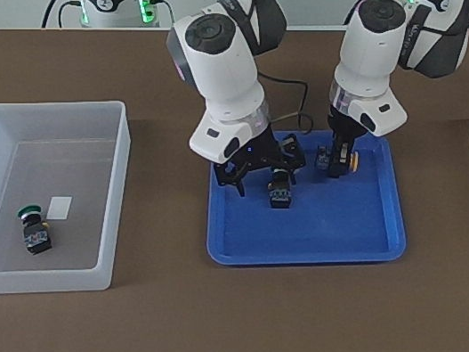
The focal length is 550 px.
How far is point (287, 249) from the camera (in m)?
0.93
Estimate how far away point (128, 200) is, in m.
0.98
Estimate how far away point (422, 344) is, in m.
0.85
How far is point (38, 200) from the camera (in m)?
0.97
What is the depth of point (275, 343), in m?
0.84
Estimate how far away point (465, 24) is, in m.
0.80
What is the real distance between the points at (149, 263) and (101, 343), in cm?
14.1
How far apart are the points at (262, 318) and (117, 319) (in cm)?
22.6
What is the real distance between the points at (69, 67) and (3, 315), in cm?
52.8
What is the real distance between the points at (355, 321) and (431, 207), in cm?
25.7
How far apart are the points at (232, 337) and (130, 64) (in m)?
0.62
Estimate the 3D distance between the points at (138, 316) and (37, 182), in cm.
32.8
